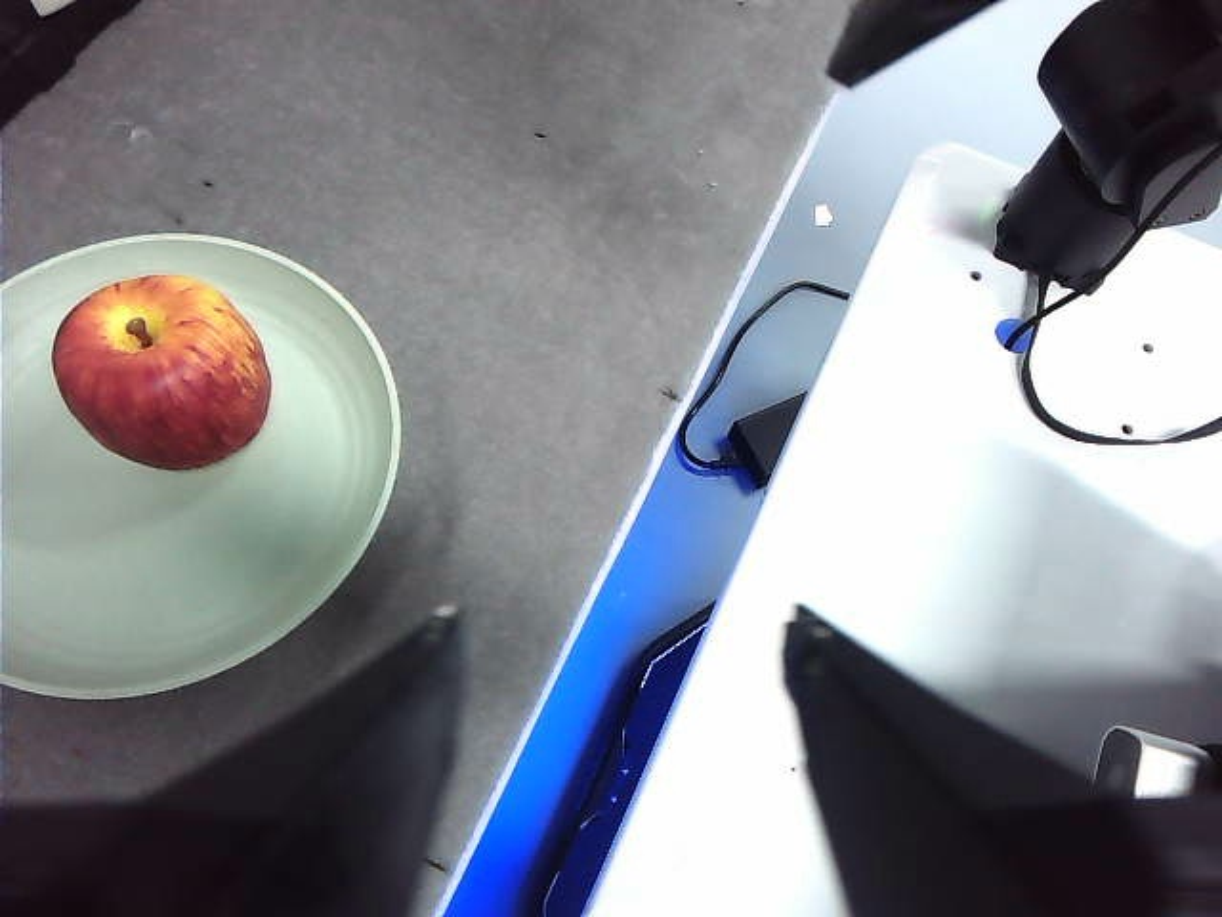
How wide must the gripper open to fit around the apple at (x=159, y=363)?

About 6.7 cm

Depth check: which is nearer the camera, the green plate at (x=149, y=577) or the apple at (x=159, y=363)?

The apple

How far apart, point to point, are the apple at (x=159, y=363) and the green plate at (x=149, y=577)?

About 10.1 cm

